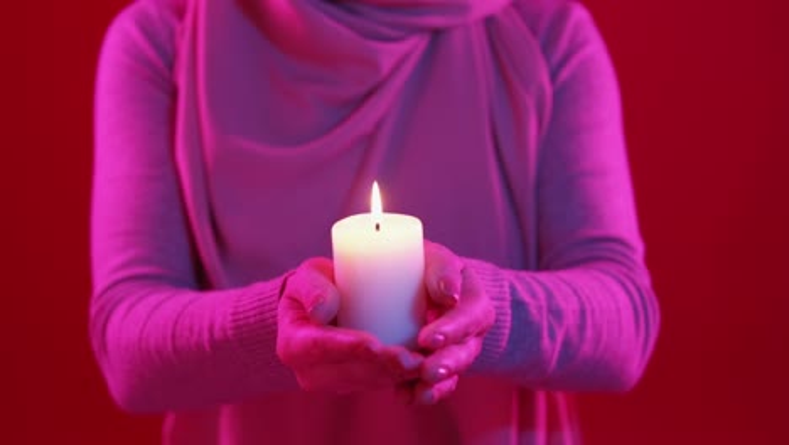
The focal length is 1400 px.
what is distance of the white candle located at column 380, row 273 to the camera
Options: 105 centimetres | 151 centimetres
105 centimetres
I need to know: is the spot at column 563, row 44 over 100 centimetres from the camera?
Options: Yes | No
Yes
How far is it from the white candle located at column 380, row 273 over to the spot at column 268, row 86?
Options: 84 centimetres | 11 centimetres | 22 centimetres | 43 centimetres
43 centimetres
